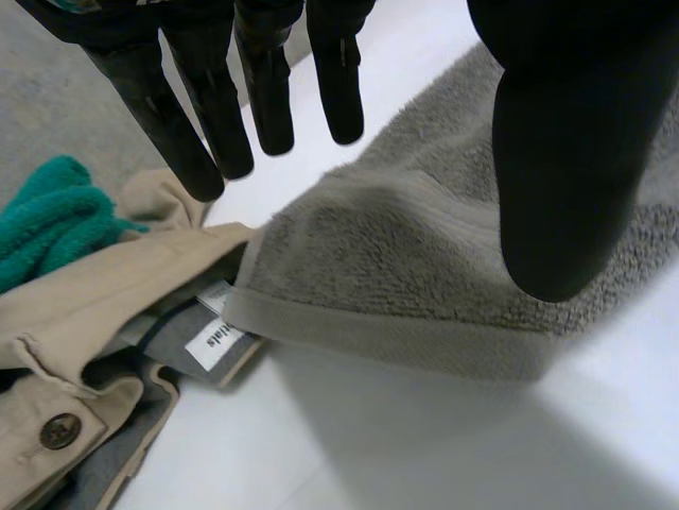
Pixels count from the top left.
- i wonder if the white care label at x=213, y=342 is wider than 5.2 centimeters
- No
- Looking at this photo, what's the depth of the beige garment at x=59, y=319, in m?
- 0.21 meters
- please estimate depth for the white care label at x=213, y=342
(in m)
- 0.21 meters
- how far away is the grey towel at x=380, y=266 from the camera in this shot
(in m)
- 0.17 meters
